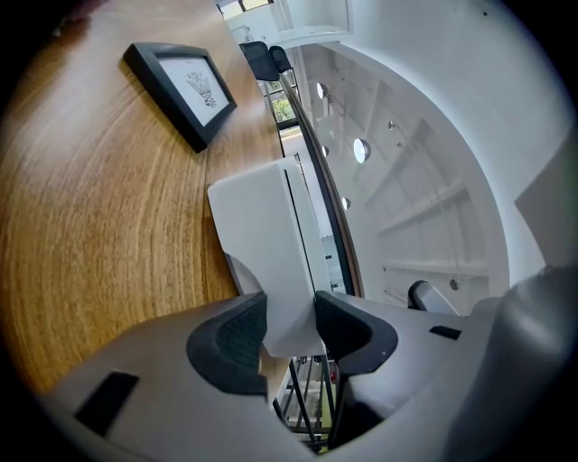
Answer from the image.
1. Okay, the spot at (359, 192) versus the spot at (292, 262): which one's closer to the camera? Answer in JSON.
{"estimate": "spot at (292, 262)"}
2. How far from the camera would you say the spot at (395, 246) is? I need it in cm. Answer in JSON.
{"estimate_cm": 423.5}
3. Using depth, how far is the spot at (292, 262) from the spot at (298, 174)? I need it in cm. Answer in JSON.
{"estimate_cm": 6.5}
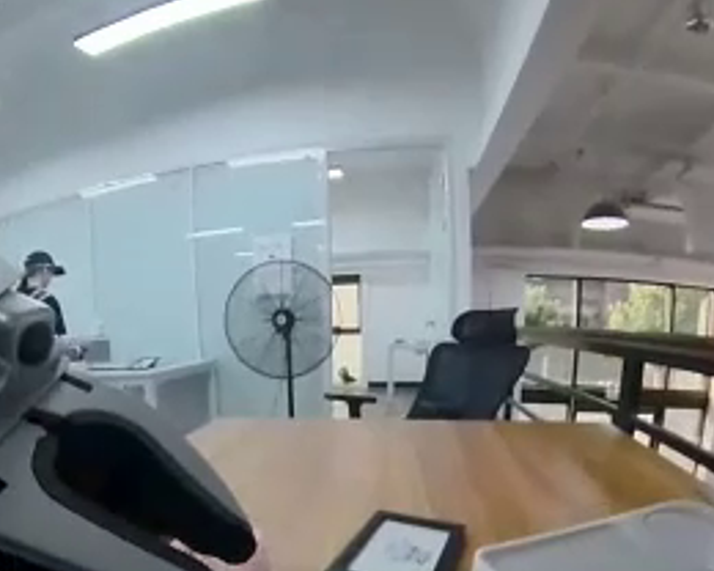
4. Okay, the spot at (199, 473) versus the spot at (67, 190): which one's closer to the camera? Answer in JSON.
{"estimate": "spot at (199, 473)"}
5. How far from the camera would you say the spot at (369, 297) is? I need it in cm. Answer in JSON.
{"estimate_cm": 539.9}
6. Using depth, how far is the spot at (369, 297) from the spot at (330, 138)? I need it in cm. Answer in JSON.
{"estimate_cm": 240.0}
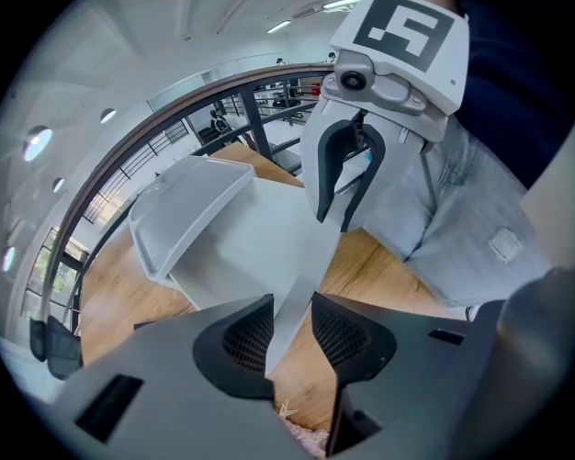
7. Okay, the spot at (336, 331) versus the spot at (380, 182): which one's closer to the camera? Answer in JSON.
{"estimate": "spot at (336, 331)"}
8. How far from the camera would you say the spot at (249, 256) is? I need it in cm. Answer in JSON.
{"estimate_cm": 15.3}
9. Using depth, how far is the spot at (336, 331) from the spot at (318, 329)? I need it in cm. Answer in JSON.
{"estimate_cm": 2.4}
